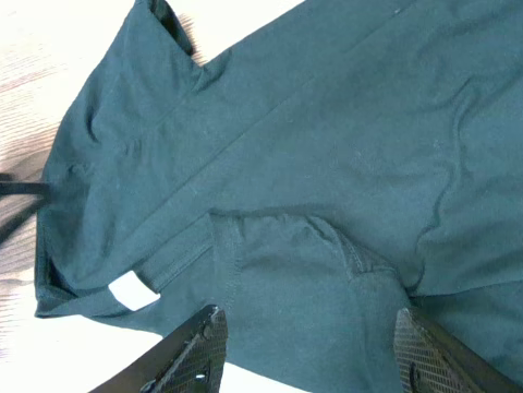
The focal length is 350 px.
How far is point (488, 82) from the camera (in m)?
0.28
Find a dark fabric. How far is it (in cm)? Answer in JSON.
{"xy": [433, 129], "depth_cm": 28.7}
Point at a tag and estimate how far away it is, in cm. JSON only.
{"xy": [134, 295], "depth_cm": 31.9}
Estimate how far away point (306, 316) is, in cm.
28.8
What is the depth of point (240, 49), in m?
0.33
